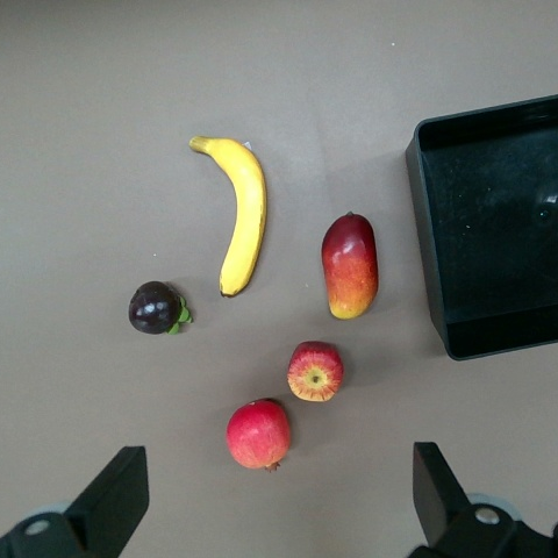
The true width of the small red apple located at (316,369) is 0.062 m.
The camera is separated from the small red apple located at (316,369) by 0.512 m.
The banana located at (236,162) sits 0.512 m from the camera.
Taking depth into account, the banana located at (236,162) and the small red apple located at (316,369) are 0.252 m apart.
